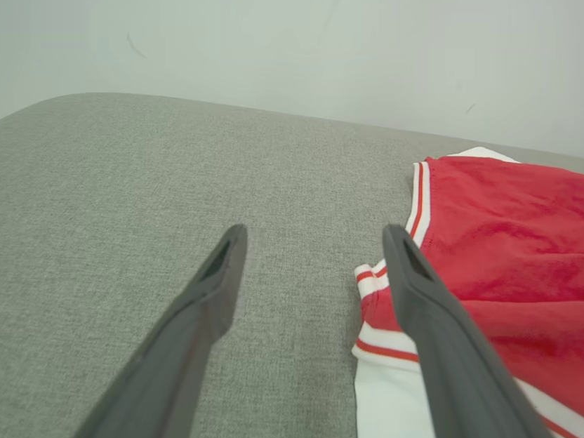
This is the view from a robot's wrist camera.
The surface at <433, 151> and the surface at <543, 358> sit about 24.4 centimetres from each other.
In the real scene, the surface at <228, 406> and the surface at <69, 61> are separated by 62.4 centimetres, point to point.
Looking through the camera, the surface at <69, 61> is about 55.0 centimetres away.
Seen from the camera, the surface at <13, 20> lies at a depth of 51.6 centimetres.
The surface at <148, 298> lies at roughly 18.0 centimetres from the camera.
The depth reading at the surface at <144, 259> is 19.9 centimetres.
